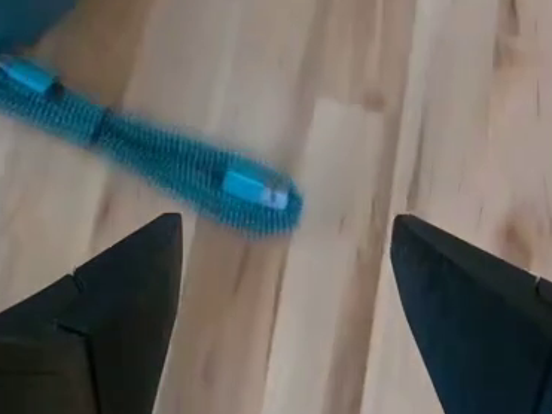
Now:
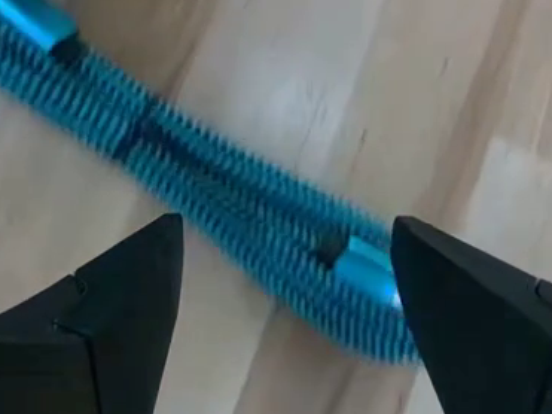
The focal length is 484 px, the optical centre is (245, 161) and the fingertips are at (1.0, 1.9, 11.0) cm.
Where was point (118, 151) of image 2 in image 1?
[90, 145]
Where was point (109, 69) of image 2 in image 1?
[79, 98]
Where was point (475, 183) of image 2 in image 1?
[310, 128]
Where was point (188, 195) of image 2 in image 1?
[134, 163]
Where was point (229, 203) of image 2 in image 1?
[159, 163]
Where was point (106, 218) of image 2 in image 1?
[89, 185]
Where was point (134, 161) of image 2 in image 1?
[100, 149]
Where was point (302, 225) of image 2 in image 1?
[203, 169]
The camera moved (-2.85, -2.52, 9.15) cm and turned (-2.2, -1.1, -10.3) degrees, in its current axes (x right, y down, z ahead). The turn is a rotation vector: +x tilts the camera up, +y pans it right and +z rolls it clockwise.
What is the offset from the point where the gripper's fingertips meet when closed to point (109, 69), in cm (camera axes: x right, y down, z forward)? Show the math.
Same point in image 1: (79, 98)
Lens distortion: small, but the parallax is too slight for a reliable depth
Depth by eye ≈ 11.9 cm
Right of the camera = (x - centre x) · depth / focal length = (109 - 245) · 11.9 / 484 = -3.3 cm
Down from the camera = (y - centre y) · depth / focal length = (69 - 161) · 11.9 / 484 = -2.3 cm
From the fingertips = (right, down, depth) - fingertips = (-3.3, -2.3, 11.9) - (1.0, 1.9, 11.0) = (-4.3, -4.2, 0.9) cm
Is that point where the fingertips would close? no
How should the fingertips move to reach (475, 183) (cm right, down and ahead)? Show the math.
Same point in image 1: (310, 128)
Lens distortion: small
Corrected for the turn = (310, 128) rotated by (2.2, 1.1, 10.3) degrees = (326, 122)
Parallax in x = 326 - 475 = -149 px
Pixels from centre = 326 - 245 = 81 px
Depth = (focal length · move right - pixels from centre · move ahead) / parallax = (484 · (-2.85) - 81 · 9.15) / (-149) = (-1379.4 - 741.15) / (-149) = -2120.55 / (-149) = 14.2 cm
Right of the camera = (x - centre x) · depth / focal length = (475 - 245) · 14.2 / 484 = 6.7 cm
Down from the camera = (y - centre y) · depth / focal length = (183 - 161) · 14.2 / 484 = 0.6 cm
From the fingertips = (right, down, depth) - fingertips = (6.7, 0.6, 14.2) - (1.0, 1.9, 11.0) = (5.7, -1.3, 3.2) cm
Is that point where the fingertips would close? no
